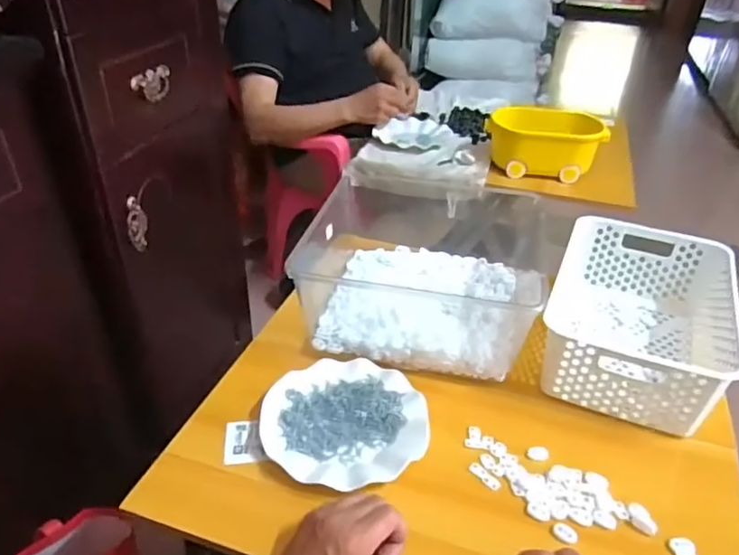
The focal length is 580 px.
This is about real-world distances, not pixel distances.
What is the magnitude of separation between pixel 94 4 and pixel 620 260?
800 mm

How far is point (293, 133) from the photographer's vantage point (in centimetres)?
138.7

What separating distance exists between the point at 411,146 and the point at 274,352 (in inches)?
28.84

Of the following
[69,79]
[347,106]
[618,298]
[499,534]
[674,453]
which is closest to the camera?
[499,534]

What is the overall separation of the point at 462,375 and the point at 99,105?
1.977 ft

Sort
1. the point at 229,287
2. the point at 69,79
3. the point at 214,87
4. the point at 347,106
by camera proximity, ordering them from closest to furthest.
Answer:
the point at 69,79 < the point at 214,87 < the point at 229,287 < the point at 347,106

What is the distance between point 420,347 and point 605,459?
0.262 metres

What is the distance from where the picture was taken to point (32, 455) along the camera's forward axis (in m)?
0.821

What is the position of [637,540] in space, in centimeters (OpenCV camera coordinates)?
(26.8, 26.3, 56.9)

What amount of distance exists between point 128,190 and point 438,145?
2.413 ft

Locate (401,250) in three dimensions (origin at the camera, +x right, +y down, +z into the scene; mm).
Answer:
(51, -42, 923)

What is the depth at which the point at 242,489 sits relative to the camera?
0.591 m

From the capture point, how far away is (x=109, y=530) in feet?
2.826

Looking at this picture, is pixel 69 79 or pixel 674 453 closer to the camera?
pixel 674 453

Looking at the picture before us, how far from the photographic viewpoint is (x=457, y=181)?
1.226 m

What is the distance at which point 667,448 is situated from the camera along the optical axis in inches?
26.04

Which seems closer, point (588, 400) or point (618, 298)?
point (588, 400)

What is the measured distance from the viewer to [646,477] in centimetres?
66.8

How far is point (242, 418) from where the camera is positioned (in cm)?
67.4

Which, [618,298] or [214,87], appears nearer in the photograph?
[618,298]

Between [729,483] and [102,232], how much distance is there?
86.1 cm

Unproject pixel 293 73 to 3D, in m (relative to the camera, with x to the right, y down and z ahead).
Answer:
(-0.189, -0.501, 1.448)

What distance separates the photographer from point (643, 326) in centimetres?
81.6
